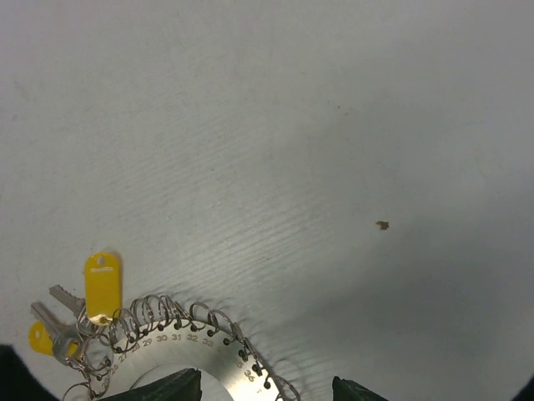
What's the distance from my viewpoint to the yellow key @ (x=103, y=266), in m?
It's roughly 0.211 meters from the lens.
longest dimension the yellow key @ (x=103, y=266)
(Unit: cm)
I'd say 4.7 centimeters.
